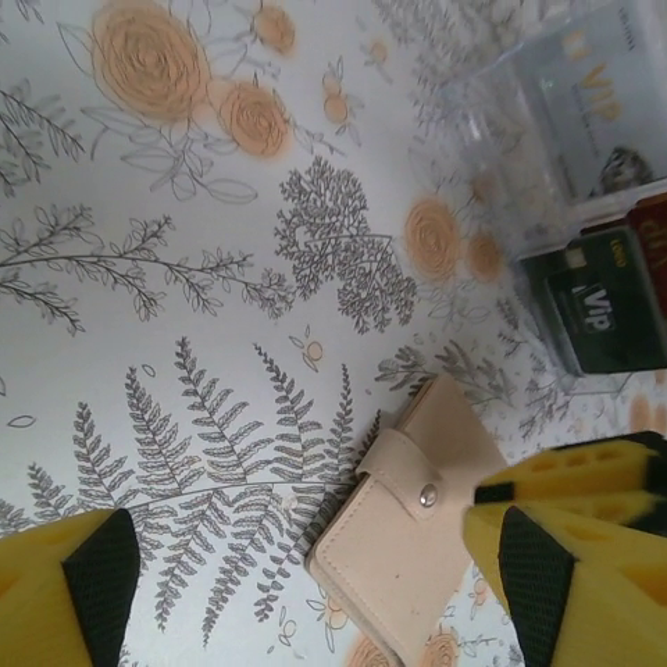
### Could the gripper sweep through the whole right half of the photo and hit the dark card near (602,299)?
yes

### Would a small leftward shift of the gripper, as seen by the wrist camera, take it toward or away from the dark card near (602,299)?
away from

### To push the tray near (513,153) off the farther of the photo's left and right edges, which side of it do I poke, right or left?
right

